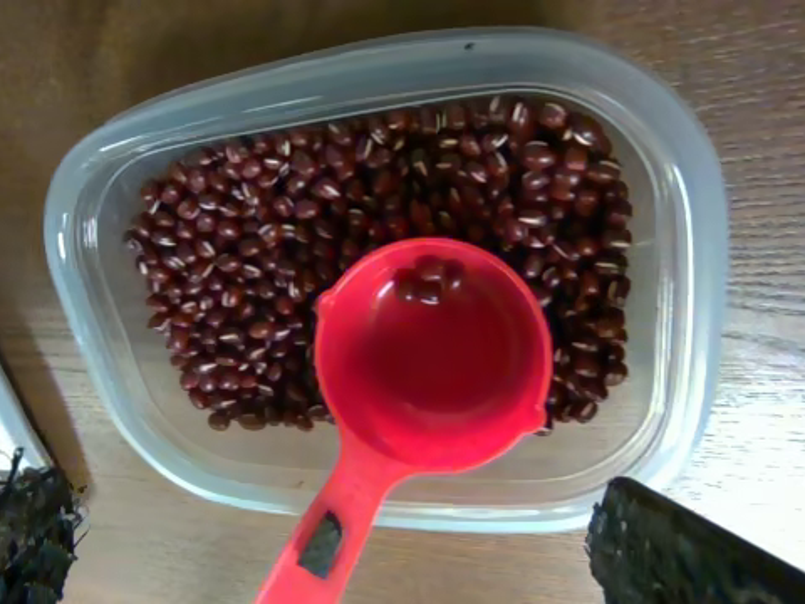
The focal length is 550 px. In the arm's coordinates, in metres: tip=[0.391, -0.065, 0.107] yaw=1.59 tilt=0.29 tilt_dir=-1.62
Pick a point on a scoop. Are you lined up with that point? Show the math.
Scoop: pixel (433, 371)
Spot straight below the gripper: (406, 342)
Offset right in the image ~ 0.008 m
Offset up in the image ~ -0.007 m
Image right, in the arm's axes = (cos(yaw), sin(yaw)) = (cos(1.59), sin(1.59)) = (-0.019, 1.000)
Image up, in the arm's axes = (-sin(yaw), cos(yaw)) = (-1.000, -0.019)
Move = offset right * image right + offset up * image up = 0.008 * (-0.019, 1.000) + (-0.007) * (-1.000, -0.019) = (0.007, 0.008) m
Target = tip + move = (0.391, -0.065) + (0.007, 0.008) = (0.398, -0.057) m
Distance to move = sqrt(0.007**2 + 0.008**2) = 0.011 m
Lined up (within 0.02 m)? 0.011 < 0.02, so yes
